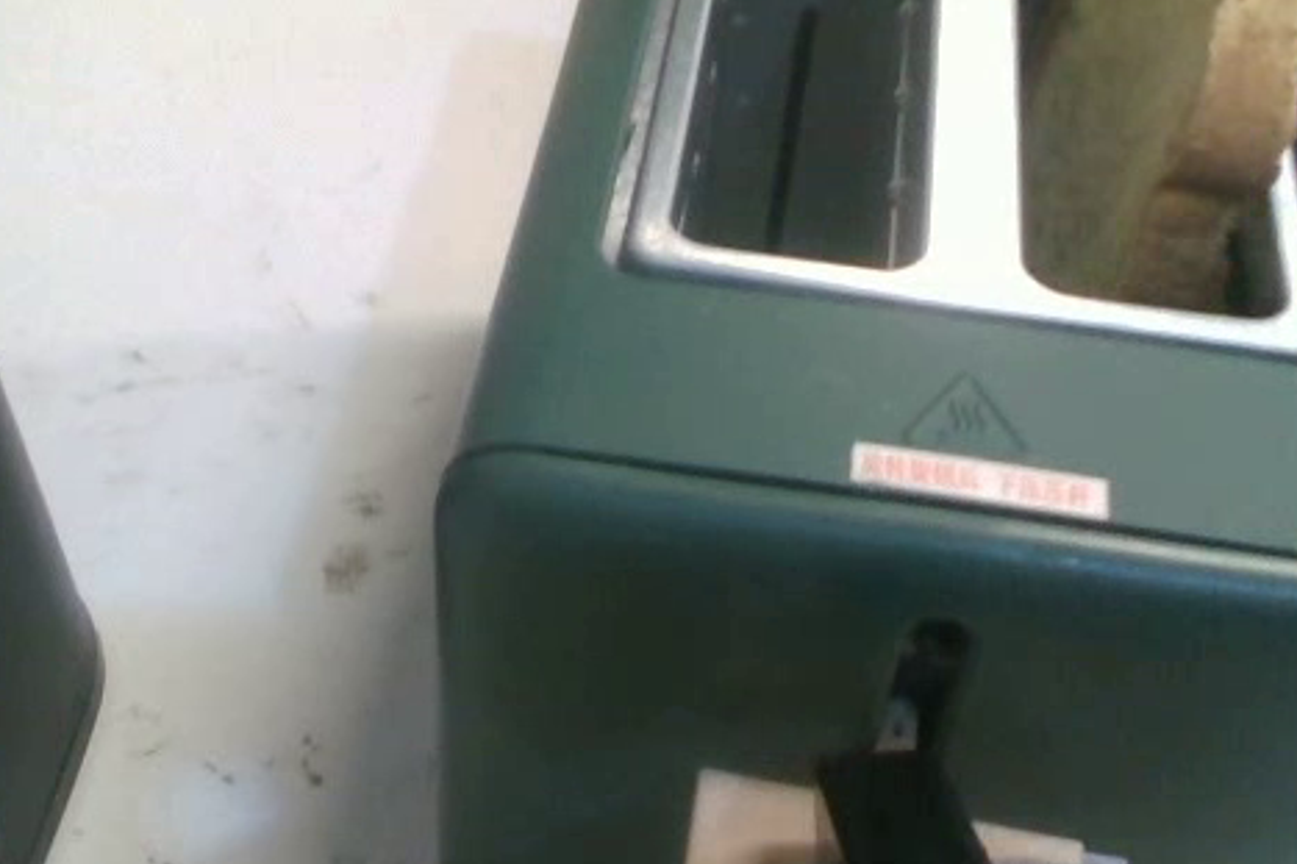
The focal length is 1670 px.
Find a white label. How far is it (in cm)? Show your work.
Location: (890, 468)
Opposite edges: (854, 462), (1109, 502)
Span in pixels = √((1109 − 854)² + (502 − 462)²) = 258 px
Actual span ≈ 3.0 cm
Depth = focal length × actual span / span in pixels = 1670 × 3.0 / 258 = 19.4 cm
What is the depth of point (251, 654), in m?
0.38
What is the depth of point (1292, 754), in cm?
21.2
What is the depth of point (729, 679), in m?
0.22
